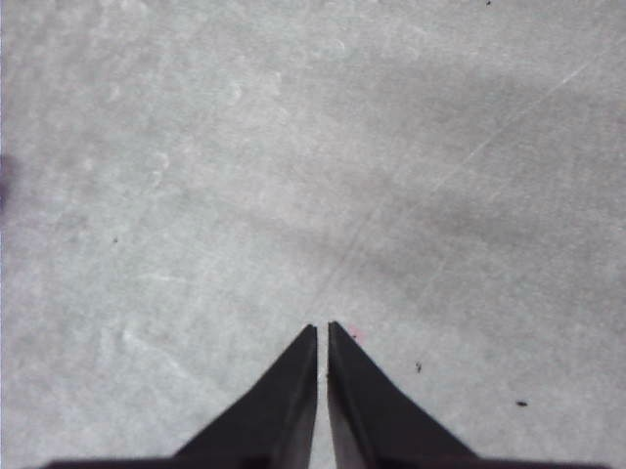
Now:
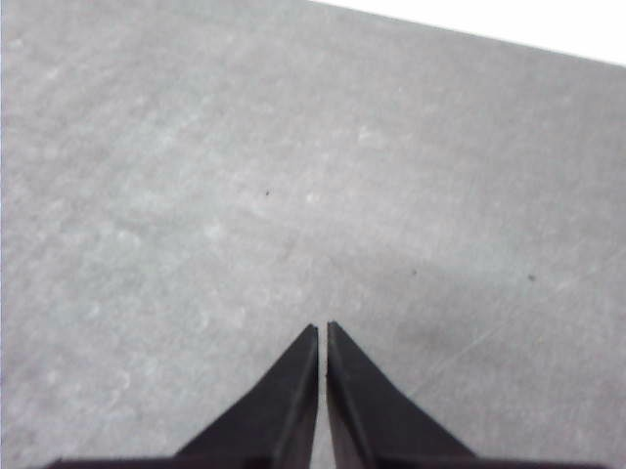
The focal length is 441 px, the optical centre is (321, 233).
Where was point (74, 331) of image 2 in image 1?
[99, 117]
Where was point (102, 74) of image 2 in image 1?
out of view
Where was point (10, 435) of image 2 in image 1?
[60, 224]
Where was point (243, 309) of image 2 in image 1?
[278, 73]
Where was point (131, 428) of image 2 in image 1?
[179, 206]
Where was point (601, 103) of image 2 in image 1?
out of view
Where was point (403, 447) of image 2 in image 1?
on the gripper
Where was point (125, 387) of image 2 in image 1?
[165, 168]
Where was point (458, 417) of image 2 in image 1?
[540, 167]
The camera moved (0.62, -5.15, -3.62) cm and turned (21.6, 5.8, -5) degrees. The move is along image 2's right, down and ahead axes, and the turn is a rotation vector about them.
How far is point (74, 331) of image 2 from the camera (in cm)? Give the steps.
Match in image 1: (99, 117)
Lens distortion: small
Without the rotation = (99, 117) rotated by (-21.6, -5.8, 5) degrees = (53, 263)
Shift in y = 263 - 331 = -68 px
Pixels from centre = 263 - 233 = 30 px
Depth = (focal length * move down - pixels from centre * move ahead) / shift = (441 * (-5.15) - 30 * (-3.62)) / (-68) = (-2271.15 - (-108.6)) / (-68) = -2162.55 / (-68) = 31.8 cm
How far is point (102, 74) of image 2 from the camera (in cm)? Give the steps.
Match in image 1: out of view, so can't triangulate
Depth by eye ≈ 48.2 cm
